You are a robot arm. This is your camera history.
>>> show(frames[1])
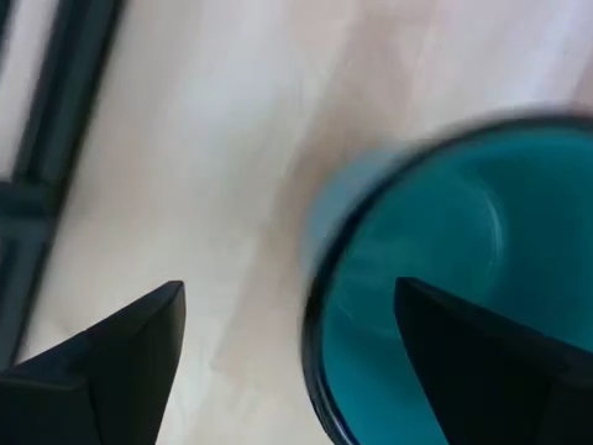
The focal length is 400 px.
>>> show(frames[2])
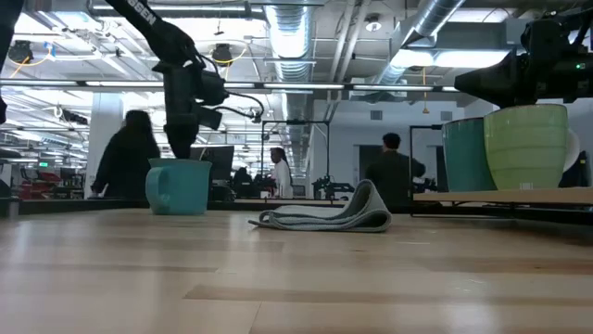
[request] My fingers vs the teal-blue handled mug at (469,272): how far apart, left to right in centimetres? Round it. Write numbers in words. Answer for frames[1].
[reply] Nine centimetres right
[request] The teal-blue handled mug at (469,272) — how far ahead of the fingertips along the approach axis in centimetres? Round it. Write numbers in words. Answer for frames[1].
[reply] Seven centimetres
